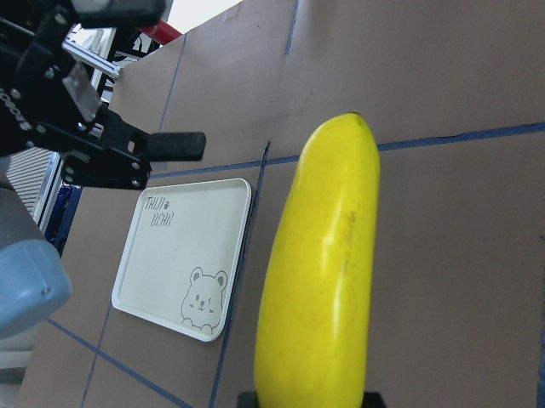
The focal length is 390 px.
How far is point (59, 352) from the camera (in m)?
0.97
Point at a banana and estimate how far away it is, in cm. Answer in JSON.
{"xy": [311, 344], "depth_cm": 12.1}
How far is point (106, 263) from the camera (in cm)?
94.4
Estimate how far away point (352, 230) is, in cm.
13.6
